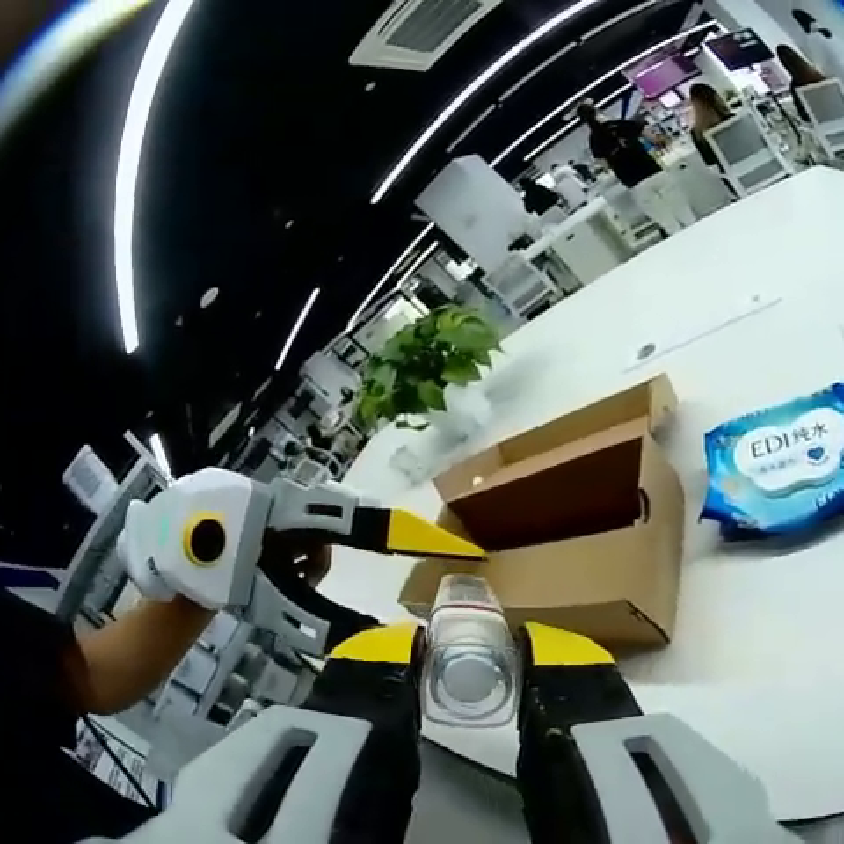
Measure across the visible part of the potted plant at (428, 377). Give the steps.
True size ≈ 19.7 cm
Edge pixels: (389, 339), (452, 401)
Apparent size = √((452 − 389)² + (401 − 339)²) = 88 px
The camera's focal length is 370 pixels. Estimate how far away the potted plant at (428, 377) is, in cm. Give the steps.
Distance from the camera = focal length × true size / apparent size = 370 × 19.7 / 88 = 82.8 cm
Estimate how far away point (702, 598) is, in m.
0.238
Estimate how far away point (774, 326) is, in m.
0.343
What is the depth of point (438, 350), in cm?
78.2
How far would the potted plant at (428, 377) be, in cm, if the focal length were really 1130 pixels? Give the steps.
Distance from the camera = focal length × true size / apparent size = 1130 × 19.7 / 88 = 253.0 cm
